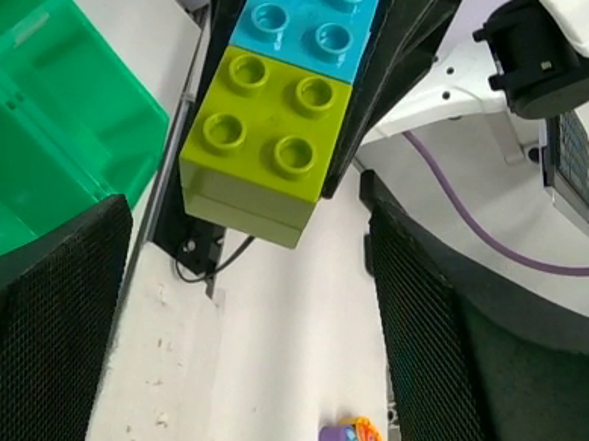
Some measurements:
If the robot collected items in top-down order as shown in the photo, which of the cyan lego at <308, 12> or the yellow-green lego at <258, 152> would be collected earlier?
the cyan lego
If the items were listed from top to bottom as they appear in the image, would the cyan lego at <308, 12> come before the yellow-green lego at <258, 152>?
yes
